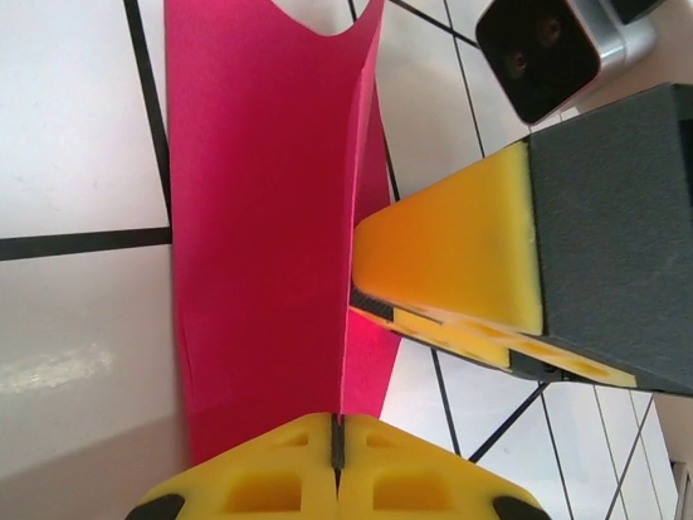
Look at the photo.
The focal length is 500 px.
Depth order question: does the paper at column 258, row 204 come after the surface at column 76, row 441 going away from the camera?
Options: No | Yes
Yes
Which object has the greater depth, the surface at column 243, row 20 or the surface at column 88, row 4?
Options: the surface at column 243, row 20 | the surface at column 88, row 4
the surface at column 243, row 20
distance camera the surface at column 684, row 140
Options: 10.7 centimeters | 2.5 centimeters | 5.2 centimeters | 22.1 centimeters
10.7 centimeters
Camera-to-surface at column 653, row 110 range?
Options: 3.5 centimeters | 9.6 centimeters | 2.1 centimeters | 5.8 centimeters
9.6 centimeters
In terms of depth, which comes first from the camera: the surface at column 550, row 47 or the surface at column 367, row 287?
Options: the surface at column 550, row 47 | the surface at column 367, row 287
the surface at column 367, row 287
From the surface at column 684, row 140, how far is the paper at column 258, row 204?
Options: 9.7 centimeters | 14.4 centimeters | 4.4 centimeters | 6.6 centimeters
9.7 centimeters
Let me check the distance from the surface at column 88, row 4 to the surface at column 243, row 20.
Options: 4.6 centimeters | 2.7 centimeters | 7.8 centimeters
4.6 centimeters
